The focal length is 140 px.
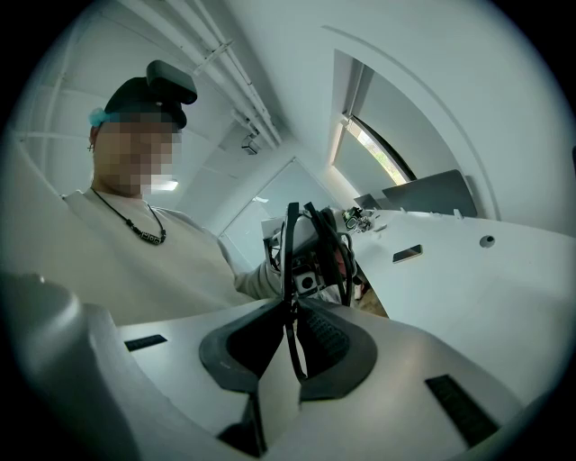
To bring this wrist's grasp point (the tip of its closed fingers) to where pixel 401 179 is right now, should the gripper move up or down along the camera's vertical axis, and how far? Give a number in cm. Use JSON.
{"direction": "up", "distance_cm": 53.8}

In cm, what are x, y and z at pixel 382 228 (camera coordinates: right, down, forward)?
(81.2, -2.1, 106.1)

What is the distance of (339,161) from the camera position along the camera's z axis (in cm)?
195.0

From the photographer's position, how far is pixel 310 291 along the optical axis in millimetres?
197

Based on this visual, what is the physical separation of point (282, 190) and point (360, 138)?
1.653 metres

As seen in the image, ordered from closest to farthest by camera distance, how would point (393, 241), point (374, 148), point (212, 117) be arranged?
point (393, 241)
point (374, 148)
point (212, 117)

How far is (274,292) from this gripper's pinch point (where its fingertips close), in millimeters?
192

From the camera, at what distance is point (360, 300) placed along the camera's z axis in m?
1.573

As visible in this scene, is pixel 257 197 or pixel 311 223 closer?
pixel 311 223

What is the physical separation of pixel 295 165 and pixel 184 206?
8.747ft

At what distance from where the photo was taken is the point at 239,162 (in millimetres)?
2505

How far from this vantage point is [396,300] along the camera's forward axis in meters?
0.434

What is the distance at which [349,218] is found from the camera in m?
1.719

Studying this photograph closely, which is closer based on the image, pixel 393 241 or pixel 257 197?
pixel 393 241

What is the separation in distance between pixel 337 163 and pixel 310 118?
1.006 meters

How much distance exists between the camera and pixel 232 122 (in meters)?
2.072

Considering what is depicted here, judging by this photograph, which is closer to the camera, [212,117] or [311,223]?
[311,223]

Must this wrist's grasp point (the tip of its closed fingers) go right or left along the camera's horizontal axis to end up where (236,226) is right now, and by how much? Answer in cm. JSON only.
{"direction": "left", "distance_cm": 111.2}

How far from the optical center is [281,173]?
2.486 meters

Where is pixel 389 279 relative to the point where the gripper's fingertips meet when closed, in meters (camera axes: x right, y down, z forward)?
(0.496, 0.188, 0.453)

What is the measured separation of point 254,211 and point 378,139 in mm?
2303

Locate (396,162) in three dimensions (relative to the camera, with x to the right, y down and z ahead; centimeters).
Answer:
(94.7, -60.6, 94.7)

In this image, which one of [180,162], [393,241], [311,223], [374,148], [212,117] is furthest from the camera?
[180,162]

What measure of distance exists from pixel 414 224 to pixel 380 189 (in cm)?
94.7

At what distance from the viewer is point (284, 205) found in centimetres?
255.9

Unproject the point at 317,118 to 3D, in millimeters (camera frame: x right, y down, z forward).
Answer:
(280, -1145, 1138)

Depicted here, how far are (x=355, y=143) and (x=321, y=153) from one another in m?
0.757
